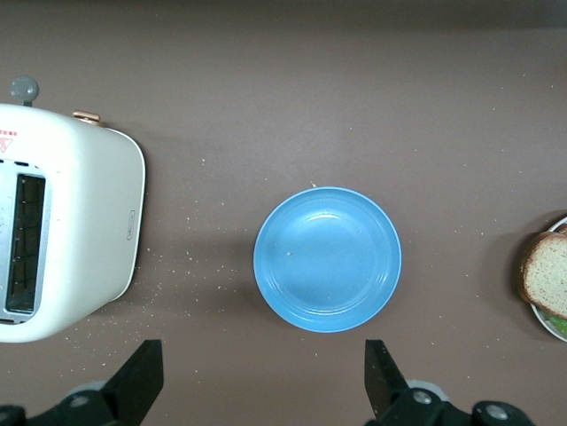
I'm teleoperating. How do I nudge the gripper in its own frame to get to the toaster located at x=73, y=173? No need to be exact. left 18 centimeters, up 9 centimeters and forward 15 centimeters
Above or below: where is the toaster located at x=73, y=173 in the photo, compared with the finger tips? above
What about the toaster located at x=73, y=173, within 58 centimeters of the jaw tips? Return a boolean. true
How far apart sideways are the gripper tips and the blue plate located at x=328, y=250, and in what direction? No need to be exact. right 7 centimeters
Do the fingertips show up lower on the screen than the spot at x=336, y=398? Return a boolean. false
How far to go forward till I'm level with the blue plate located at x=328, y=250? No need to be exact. 31 centimeters
